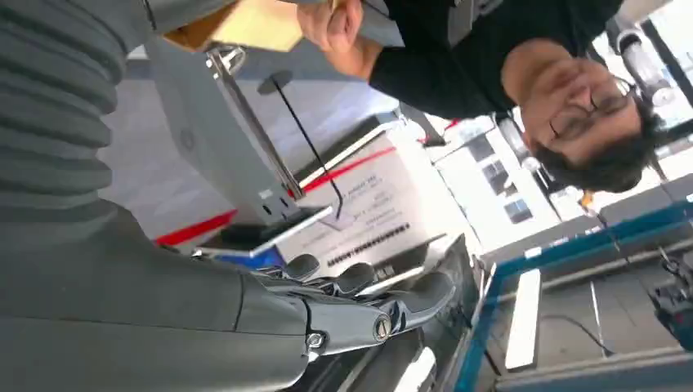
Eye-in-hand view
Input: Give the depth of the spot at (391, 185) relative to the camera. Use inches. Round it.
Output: It's roughly 237 in from the lens.
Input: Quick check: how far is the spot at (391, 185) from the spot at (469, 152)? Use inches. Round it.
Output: I'd say 57 in.
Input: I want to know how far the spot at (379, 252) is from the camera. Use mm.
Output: About 6309 mm.
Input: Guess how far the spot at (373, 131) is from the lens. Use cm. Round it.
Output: The camera is 582 cm from the spot at (373, 131).
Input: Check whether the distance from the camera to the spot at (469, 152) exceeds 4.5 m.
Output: yes
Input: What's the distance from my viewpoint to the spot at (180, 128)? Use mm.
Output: Somewhere near 1439 mm.
